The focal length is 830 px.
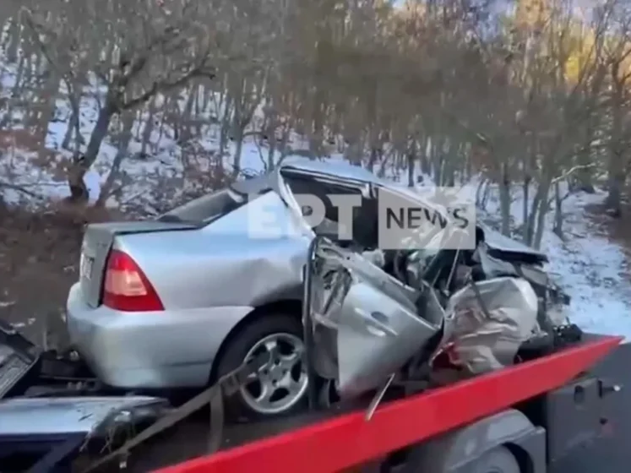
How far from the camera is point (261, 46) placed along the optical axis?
35.7 feet

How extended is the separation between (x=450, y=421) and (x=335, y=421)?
90cm

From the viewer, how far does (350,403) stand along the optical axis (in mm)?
3736

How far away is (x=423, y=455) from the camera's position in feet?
13.5

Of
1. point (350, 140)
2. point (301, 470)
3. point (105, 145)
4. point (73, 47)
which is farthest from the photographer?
point (350, 140)

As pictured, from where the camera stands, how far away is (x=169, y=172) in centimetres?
1277

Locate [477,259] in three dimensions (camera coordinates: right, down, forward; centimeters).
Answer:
(93, 13, 478)

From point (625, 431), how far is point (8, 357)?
4.90 metres

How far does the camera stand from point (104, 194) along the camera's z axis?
11.2 metres

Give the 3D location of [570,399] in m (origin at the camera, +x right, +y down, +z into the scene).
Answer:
(1.61, 1.03, 5.27)

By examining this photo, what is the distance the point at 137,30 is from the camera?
976 centimetres

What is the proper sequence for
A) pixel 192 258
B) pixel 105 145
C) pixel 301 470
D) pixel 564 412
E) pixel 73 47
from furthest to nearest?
pixel 105 145, pixel 73 47, pixel 564 412, pixel 192 258, pixel 301 470

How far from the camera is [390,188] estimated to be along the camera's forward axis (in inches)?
186

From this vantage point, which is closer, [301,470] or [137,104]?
[301,470]

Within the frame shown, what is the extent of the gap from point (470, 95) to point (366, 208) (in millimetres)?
9809

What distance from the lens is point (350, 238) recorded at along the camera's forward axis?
470cm

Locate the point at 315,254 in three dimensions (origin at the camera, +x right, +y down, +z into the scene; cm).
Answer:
(0, 8, 376)

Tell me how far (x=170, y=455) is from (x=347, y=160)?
442 inches

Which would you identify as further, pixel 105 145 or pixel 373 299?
pixel 105 145

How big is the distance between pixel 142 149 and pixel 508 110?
243 inches

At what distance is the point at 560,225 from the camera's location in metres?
18.6

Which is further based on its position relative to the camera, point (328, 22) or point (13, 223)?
point (328, 22)

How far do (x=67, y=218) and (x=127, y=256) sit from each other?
23.6 ft
